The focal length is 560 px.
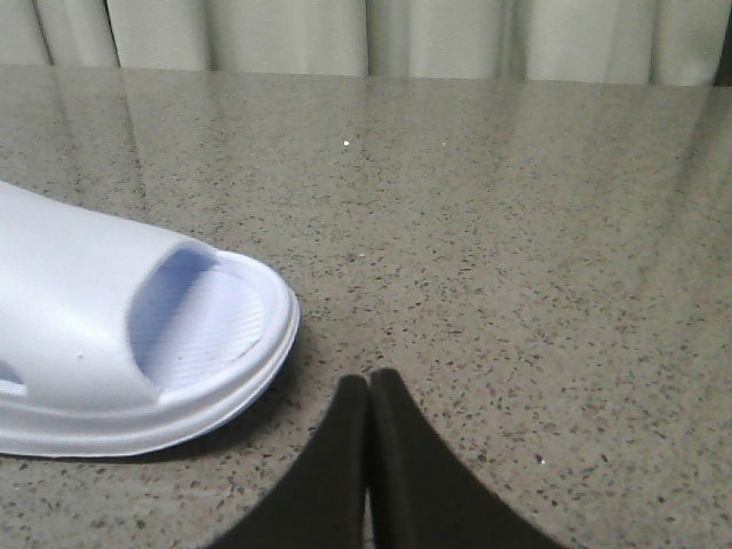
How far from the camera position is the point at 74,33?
601 mm

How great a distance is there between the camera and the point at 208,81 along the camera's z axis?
1.850ft

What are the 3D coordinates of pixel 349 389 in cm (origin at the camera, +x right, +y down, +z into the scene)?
(-0.4, 2.4, 10.5)

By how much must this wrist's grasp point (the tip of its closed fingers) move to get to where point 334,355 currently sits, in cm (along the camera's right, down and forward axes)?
(-1.5, 0.4, 10.1)

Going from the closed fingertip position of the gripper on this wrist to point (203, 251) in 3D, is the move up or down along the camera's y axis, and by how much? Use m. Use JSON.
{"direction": "up", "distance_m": 0.037}

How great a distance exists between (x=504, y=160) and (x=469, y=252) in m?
0.134

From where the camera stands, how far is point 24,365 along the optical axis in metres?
0.162

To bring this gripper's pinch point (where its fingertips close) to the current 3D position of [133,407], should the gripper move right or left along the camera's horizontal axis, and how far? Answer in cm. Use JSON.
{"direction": "left", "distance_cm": 7.0}

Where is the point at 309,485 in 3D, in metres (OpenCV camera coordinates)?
(-0.008, 0.030, 0.075)

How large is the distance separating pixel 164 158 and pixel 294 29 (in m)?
0.264

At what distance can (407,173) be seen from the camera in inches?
14.69

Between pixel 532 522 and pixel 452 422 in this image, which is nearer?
pixel 532 522

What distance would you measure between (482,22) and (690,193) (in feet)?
0.981

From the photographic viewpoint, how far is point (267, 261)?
27.6 cm

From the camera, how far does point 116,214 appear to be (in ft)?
1.033

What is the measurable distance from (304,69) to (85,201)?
0.335 m

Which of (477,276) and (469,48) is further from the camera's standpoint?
(469,48)

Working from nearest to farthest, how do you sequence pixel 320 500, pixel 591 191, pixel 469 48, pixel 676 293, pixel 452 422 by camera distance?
pixel 320 500, pixel 452 422, pixel 676 293, pixel 591 191, pixel 469 48

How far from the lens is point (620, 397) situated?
0.658ft

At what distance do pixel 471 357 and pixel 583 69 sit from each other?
0.461 metres

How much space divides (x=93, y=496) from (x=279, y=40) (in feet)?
1.705

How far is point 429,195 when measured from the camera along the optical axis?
13.53 inches

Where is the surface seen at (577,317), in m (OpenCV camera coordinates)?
(0.088, 0.023, 0.240)

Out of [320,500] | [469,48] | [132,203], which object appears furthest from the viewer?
[469,48]

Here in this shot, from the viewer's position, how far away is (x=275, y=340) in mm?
182

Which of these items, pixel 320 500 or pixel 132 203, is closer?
pixel 320 500

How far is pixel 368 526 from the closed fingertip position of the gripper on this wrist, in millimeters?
28
